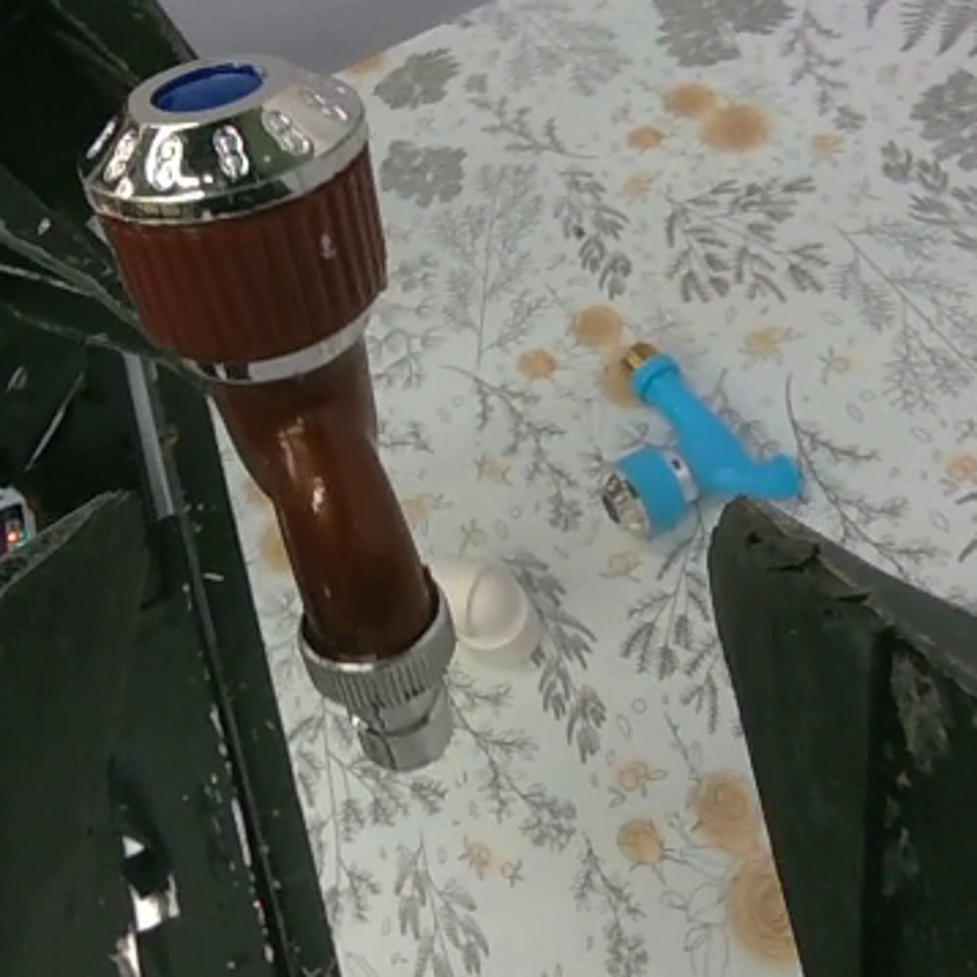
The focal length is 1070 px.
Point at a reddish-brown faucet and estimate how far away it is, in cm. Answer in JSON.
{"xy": [230, 173], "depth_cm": 12.9}
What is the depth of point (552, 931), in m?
0.44
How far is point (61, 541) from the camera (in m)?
0.12
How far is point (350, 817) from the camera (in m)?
0.49
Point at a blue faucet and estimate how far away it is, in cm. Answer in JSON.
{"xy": [653, 484], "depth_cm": 49.3}
